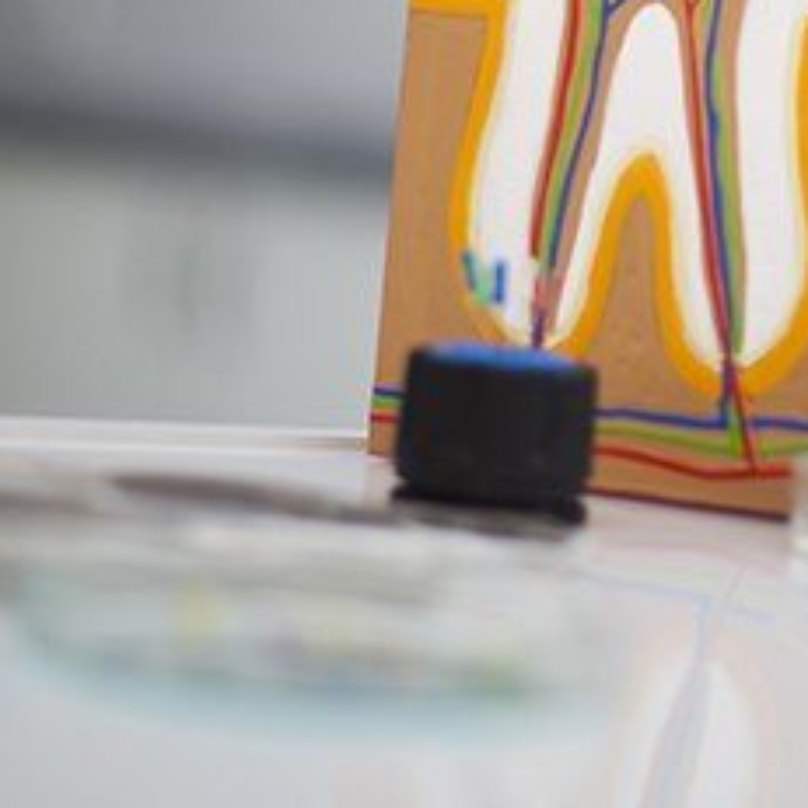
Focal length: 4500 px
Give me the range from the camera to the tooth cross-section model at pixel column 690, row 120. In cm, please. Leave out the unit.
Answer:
101.7
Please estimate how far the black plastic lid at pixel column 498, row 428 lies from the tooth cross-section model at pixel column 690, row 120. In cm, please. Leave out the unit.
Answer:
9.1
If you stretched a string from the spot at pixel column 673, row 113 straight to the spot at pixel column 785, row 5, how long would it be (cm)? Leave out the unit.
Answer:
3.6
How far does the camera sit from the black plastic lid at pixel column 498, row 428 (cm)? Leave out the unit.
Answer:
97.0
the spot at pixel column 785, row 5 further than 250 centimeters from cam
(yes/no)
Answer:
No
